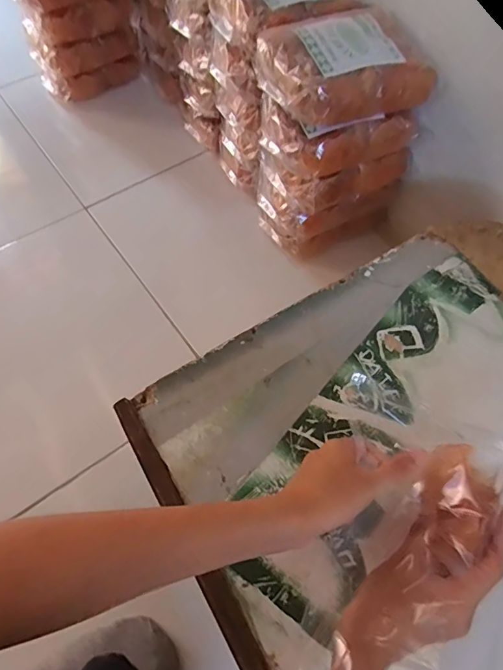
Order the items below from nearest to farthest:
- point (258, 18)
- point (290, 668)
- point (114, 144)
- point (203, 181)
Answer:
point (290, 668)
point (258, 18)
point (203, 181)
point (114, 144)

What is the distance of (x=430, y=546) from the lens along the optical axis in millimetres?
317

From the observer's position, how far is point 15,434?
1.041 meters

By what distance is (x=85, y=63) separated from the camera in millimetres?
846

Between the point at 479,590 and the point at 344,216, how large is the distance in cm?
50.4

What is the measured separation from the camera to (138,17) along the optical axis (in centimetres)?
84.3

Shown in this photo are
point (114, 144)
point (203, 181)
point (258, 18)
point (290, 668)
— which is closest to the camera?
point (290, 668)

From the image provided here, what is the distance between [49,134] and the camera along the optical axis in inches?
41.22

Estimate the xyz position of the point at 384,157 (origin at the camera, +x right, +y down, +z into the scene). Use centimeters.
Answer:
(17.4, -23.3, 59.3)

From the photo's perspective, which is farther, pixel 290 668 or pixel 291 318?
pixel 291 318

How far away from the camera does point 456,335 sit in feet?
1.492

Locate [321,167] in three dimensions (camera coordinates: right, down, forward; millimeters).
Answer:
(86, -206, 556)

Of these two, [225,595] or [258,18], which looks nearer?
[225,595]

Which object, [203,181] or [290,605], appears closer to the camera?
[290,605]

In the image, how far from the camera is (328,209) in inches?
25.12

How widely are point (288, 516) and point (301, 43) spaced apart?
0.488 metres

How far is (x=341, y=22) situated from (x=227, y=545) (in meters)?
0.564

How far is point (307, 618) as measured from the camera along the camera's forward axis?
0.352 metres

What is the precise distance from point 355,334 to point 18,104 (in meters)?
0.944

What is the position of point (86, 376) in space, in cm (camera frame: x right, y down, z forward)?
(-38.5, 9.6, 105.7)

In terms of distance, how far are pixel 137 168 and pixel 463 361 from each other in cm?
80.3

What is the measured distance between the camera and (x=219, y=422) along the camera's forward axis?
16.82 inches

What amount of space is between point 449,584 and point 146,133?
94.6 centimetres
